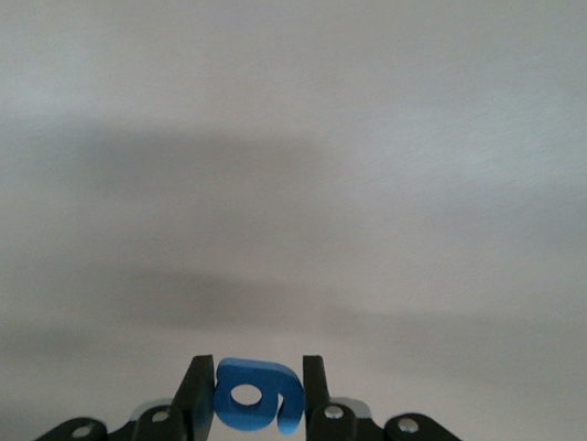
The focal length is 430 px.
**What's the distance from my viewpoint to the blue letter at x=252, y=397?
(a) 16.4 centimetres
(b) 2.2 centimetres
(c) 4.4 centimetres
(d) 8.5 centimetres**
a

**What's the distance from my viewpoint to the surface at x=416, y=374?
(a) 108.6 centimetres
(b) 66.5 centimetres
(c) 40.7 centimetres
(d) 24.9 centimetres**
d

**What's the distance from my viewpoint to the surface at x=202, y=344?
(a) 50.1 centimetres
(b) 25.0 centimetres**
b

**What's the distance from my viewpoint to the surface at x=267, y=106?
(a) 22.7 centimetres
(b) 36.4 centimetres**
a

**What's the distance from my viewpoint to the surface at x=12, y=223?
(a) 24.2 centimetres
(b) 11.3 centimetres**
a

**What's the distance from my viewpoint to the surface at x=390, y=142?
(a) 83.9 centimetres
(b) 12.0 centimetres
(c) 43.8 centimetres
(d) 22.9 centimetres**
d

